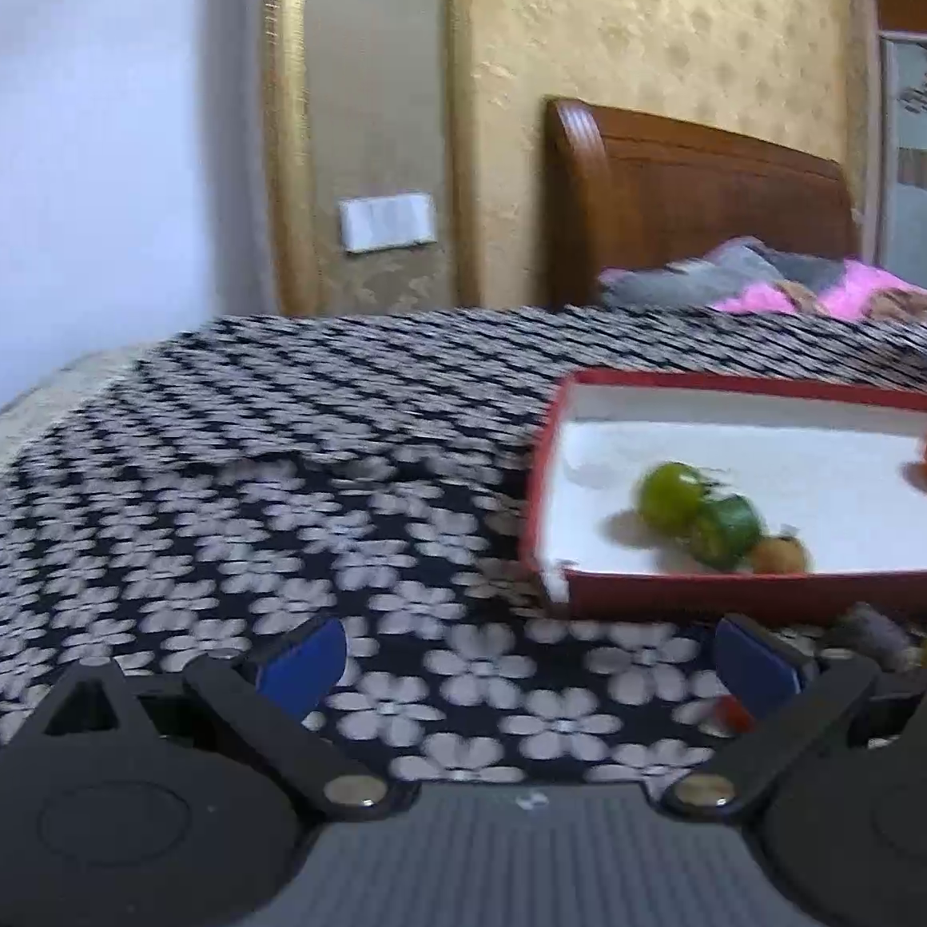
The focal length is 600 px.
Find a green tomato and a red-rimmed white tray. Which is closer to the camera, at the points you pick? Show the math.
Green tomato: pixel (671, 490), depth ~ 27.0 cm
Red-rimmed white tray: pixel (822, 458), depth ~ 34.4 cm
Comparison: 27.0 < 34.4
Closer to the camera: green tomato
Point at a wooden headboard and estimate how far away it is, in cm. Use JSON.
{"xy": [640, 191], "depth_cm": 126.6}
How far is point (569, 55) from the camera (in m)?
1.11
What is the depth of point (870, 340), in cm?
60.5
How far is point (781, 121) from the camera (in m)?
1.77
